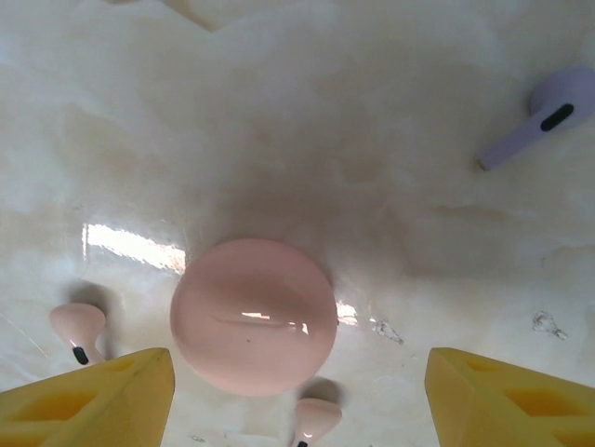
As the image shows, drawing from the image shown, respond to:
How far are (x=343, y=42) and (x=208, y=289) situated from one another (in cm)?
7.9

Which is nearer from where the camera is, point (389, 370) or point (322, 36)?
point (322, 36)

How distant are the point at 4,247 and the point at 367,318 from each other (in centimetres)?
12.0

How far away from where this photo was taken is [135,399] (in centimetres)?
7.4

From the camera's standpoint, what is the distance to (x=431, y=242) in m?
0.11

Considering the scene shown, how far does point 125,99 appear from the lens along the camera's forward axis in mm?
102

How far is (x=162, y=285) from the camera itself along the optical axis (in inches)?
4.71

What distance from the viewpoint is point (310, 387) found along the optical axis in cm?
13.1

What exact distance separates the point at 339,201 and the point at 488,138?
0.148ft

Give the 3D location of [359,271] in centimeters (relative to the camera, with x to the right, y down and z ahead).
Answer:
(1.9, 1.4, 11.6)

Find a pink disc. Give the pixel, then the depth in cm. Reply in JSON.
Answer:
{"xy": [253, 315], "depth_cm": 11.0}

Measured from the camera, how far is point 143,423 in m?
0.08

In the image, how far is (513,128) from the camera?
10.1 cm

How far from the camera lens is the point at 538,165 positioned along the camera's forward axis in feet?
0.34

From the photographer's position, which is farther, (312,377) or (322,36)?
(312,377)

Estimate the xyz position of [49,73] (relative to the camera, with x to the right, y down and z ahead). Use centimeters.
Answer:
(-6.9, -4.3, 10.0)

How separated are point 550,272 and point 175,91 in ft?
0.41
